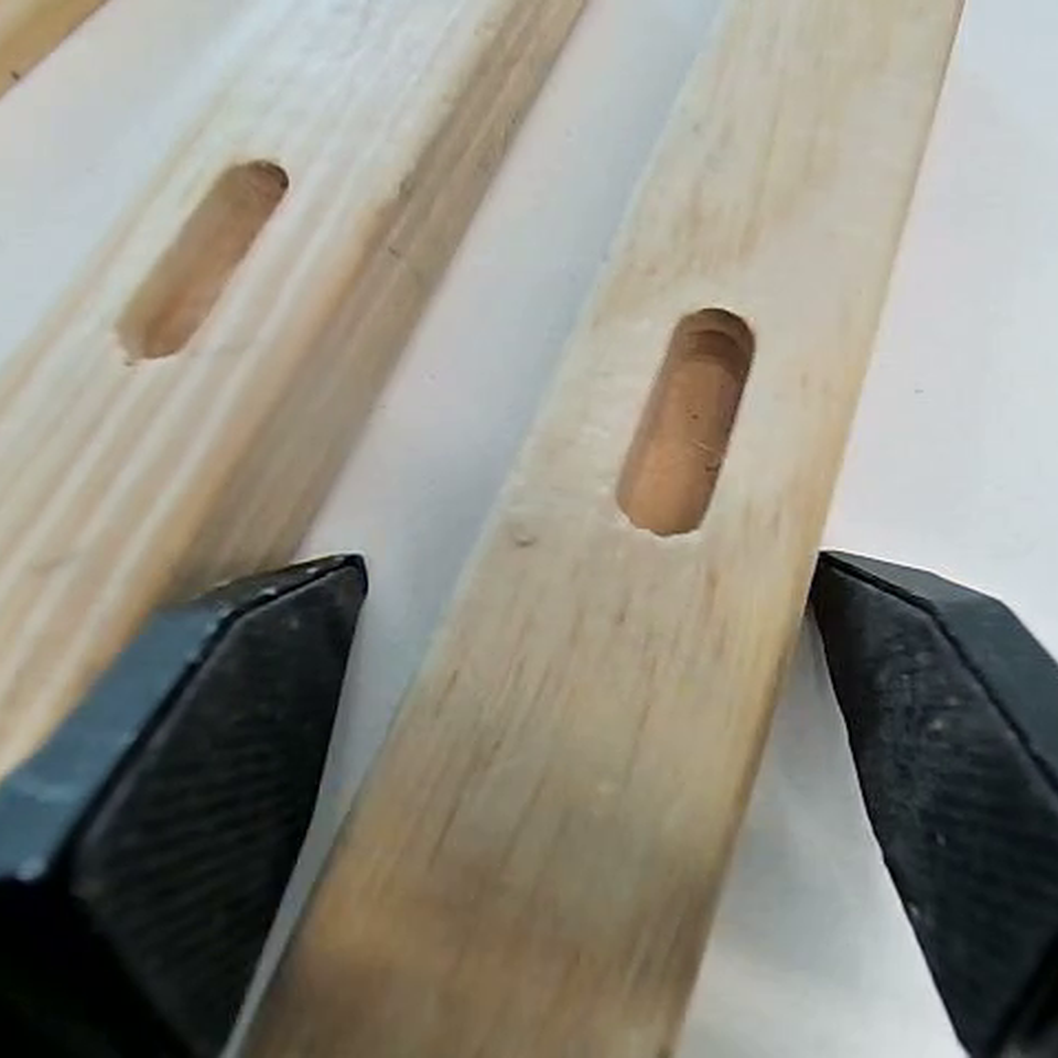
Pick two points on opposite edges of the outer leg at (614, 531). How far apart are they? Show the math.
Actual size ≈ 3.9 cm
Endpoints: (508, 484), (800, 614)
Apparent size = √((800 − 508)² + (614 − 484)²) = 320 px
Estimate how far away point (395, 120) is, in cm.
11.2
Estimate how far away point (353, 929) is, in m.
0.069
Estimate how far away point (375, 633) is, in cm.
10.3
